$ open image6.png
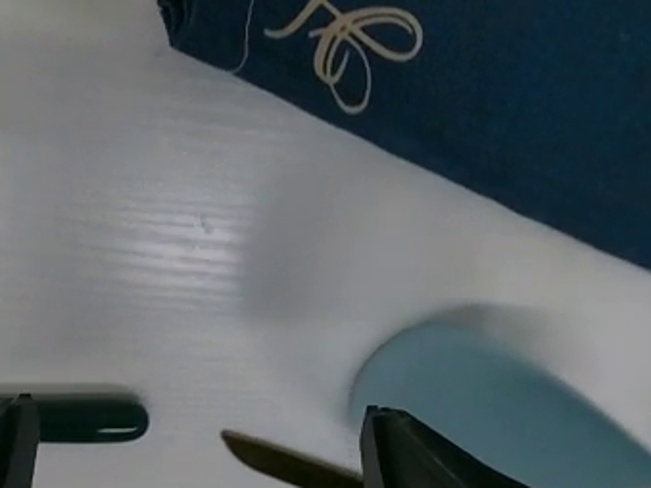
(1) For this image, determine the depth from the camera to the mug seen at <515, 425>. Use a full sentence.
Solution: The distance between the lens and the mug seen at <515, 425> is 23.4 centimetres.
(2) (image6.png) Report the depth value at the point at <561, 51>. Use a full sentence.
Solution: The point at <561, 51> is at a depth of 24.8 centimetres.
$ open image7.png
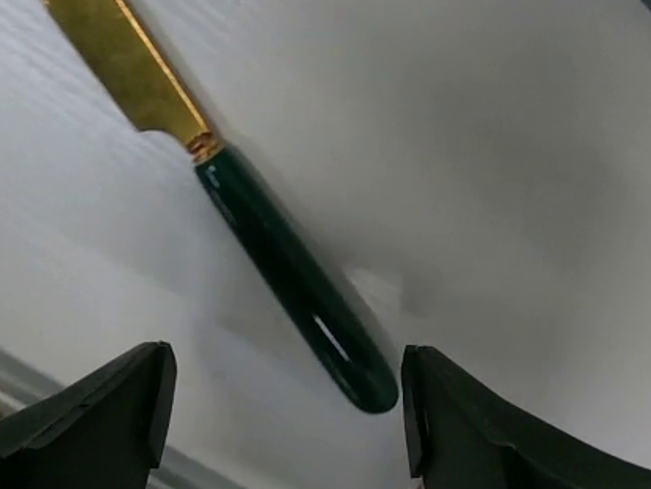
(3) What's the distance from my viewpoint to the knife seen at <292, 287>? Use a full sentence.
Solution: The distance between the camera and the knife seen at <292, 287> comes out to 15.1 centimetres.
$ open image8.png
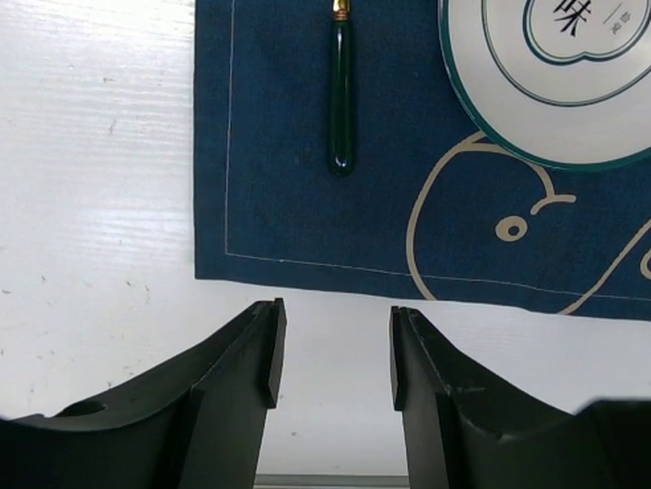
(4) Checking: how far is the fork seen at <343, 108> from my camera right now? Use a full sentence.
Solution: From where the picture was taken, the fork seen at <343, 108> is about 28.6 centimetres away.
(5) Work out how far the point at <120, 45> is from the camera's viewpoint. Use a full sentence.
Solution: The point at <120, 45> is at a depth of 27.7 centimetres.
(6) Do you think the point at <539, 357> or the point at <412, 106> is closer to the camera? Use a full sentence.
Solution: In the depth comparison of the point at <539, 357> and the point at <412, 106>, the closer one is the point at <412, 106>.
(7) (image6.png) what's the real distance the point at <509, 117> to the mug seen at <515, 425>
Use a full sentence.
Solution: The actual distance between the point at <509, 117> and the mug seen at <515, 425> is close to 9.6 centimetres.
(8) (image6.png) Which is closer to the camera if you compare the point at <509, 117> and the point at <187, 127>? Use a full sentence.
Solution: Measured from the camera, the closer of the point at <509, 117> and the point at <187, 127> is the point at <187, 127>.
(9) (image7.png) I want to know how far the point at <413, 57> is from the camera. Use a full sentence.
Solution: Looking through the camera, the point at <413, 57> is about 13.3 centimetres away.
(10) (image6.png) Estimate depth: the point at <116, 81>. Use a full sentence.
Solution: The depth of the point at <116, 81> is 19.4 centimetres.
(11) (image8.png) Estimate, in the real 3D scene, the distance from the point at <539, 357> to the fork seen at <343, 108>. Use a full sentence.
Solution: Measured in 3D, the distance from the point at <539, 357> to the fork seen at <343, 108> is 23.4 centimetres.
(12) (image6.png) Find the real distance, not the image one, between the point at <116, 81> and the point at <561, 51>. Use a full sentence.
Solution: The segment joining the point at <116, 81> and the point at <561, 51> has a length of 13.7 centimetres.
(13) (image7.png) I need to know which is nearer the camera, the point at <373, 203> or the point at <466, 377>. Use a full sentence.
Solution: Comparing the point at <373, 203> with the point at <466, 377>, the nearer to the camera is the point at <466, 377>.
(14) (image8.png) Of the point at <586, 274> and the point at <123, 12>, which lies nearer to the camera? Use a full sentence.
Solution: Looking at the point at <586, 274> and the point at <123, 12>, what sits nearer the lens is the point at <123, 12>.
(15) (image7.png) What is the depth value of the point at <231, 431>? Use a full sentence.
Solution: The point at <231, 431> has a depth from the camera of 18.4 centimetres.
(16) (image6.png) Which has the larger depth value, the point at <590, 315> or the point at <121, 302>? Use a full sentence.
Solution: When the point at <590, 315> and the point at <121, 302> are compared by camera distance, the farther is the point at <590, 315>.
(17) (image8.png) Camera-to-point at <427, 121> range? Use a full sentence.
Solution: The depth of the point at <427, 121> is 29.5 centimetres.
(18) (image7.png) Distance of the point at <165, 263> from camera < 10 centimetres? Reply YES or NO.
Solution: NO
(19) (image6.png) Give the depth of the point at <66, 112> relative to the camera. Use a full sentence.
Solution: The distance between the lens and the point at <66, 112> is 19.2 centimetres.
